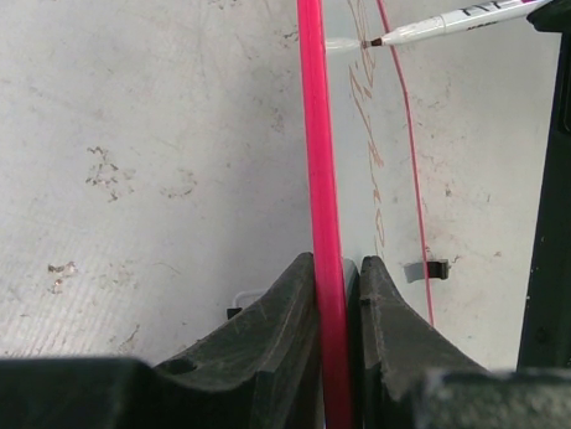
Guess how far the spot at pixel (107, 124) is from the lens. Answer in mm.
375mm

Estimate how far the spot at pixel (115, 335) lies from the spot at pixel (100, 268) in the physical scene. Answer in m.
0.043m

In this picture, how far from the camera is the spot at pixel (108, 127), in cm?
37.5cm

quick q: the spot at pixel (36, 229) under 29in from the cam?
yes

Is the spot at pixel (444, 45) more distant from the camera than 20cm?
yes

